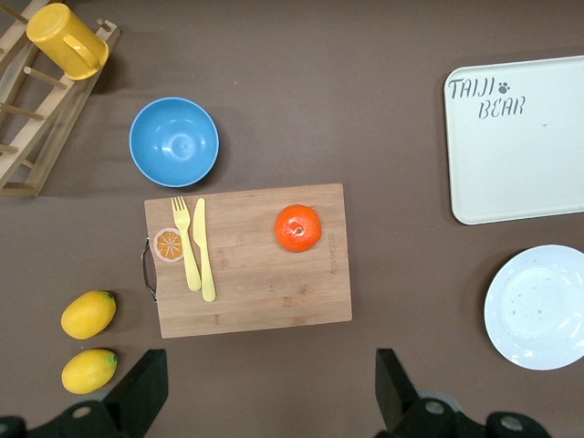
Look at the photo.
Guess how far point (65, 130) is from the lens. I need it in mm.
Roughly 565 millimetres.
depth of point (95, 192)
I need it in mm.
It's 589 millimetres away.
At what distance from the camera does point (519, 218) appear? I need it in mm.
Estimated at 619 millimetres.
